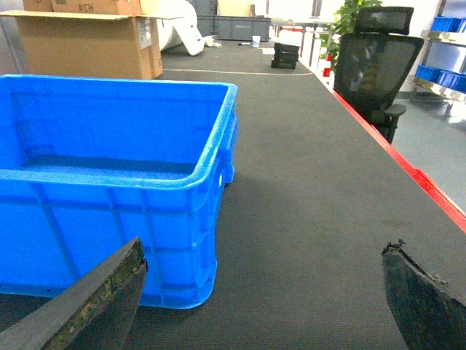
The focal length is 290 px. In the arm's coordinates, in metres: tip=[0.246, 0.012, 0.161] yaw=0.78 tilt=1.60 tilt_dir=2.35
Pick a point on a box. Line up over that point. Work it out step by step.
Box: at (110, 205)
Going straight down, the gripper lands: below the picture
Gap right in the picture ≈ -0.117 m
Gap up in the picture ≈ 0.125 m
Picture right, in the arm's axes = (cos(yaw), sin(yaw)) = (cos(0.78), sin(0.78)) = (0.711, 0.703)
Picture up, in the arm's axes = (-sin(yaw), cos(yaw)) = (-0.703, 0.711)
Move = gap right * picture right + gap up * picture up = -0.117 * (0.711, 0.703) + 0.125 * (-0.703, 0.711) = (-0.171, 0.007) m
New position = tip + move = (0.246, 0.012) + (-0.171, 0.007) = (0.075, 0.019) m
Distance to move = sqrt((-0.171)^2 + 0.007^2) = 0.171 m
Already lined up (within 0.02 m)? 0.171 >= 0.02, so no
